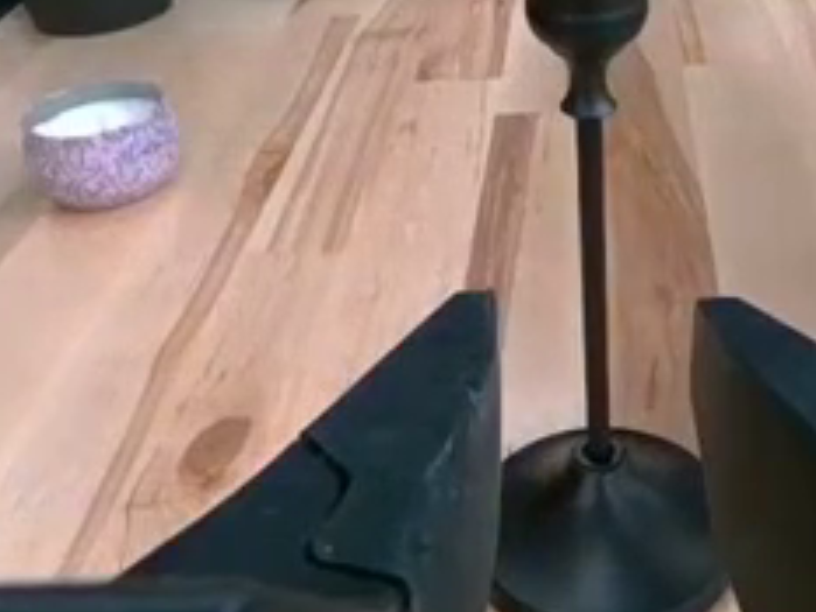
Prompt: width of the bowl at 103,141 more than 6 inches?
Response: No.

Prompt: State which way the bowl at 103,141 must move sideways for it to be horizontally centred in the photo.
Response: Right.

